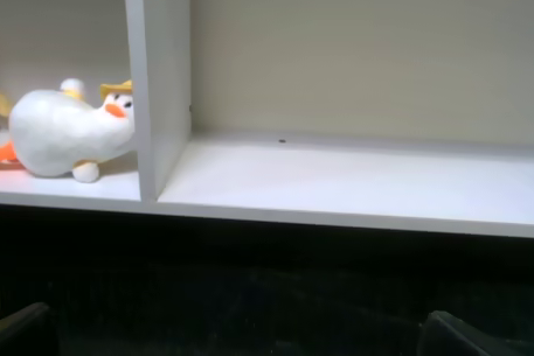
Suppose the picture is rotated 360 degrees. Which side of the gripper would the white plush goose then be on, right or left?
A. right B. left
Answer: B. left
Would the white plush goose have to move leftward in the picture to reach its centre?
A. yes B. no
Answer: B. no
